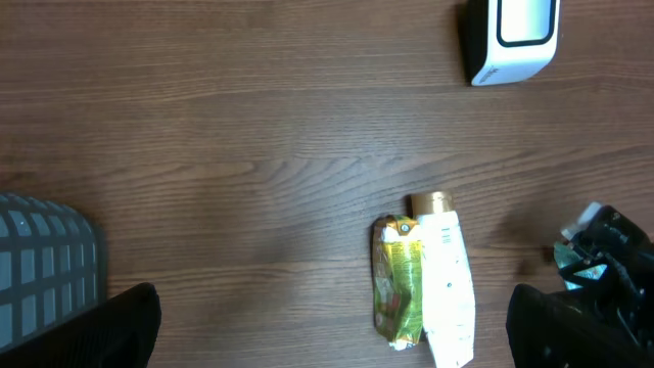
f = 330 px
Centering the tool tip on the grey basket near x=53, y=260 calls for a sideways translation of nine inches to the left.
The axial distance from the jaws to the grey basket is six inches.
